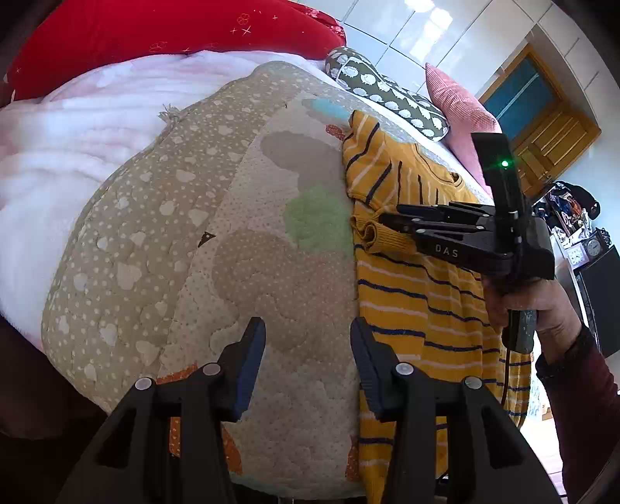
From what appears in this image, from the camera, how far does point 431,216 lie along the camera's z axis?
0.238 m

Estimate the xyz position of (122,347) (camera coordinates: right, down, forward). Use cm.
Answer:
(-10.6, 4.9, 9.9)

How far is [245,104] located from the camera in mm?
263

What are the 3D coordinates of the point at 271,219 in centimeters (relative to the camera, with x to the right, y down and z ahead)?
(-2.9, -3.4, 19.1)

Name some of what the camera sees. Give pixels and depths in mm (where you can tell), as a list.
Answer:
- pink blanket [58, 155]
- quilted mat [217, 248]: 152 mm
- wooden door [542, 123]
- red pillow [155, 34]

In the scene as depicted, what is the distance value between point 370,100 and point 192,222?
0.608m

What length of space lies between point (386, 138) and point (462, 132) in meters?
0.377

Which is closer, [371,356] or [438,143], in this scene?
[371,356]

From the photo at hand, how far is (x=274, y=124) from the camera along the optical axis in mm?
269

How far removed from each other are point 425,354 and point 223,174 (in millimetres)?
241

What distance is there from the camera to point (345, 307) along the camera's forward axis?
0.178 m

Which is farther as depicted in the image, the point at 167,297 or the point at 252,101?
the point at 252,101

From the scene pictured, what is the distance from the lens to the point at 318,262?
0.190 meters

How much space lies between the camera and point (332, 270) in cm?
19.2

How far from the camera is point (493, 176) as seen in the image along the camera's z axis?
12.3 cm

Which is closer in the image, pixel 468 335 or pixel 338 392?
pixel 338 392

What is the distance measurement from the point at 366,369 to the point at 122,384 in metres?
0.130

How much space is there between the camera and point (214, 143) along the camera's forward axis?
21.0cm
